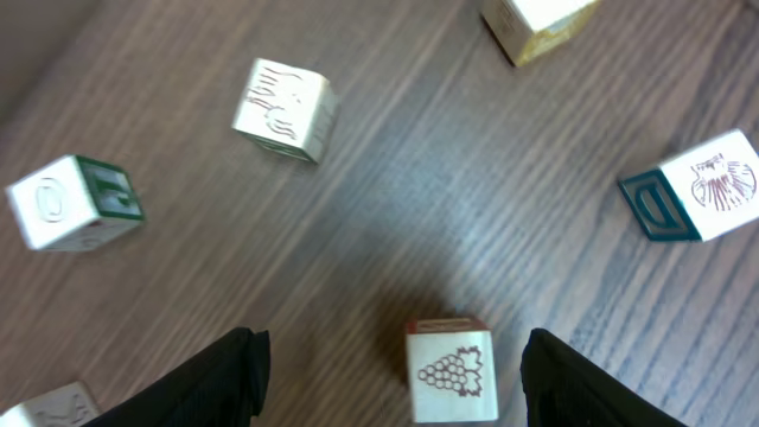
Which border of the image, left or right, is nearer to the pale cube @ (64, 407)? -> left
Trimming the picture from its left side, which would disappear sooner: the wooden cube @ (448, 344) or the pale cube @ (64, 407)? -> the pale cube
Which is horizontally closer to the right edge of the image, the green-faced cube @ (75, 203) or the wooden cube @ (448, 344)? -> the wooden cube
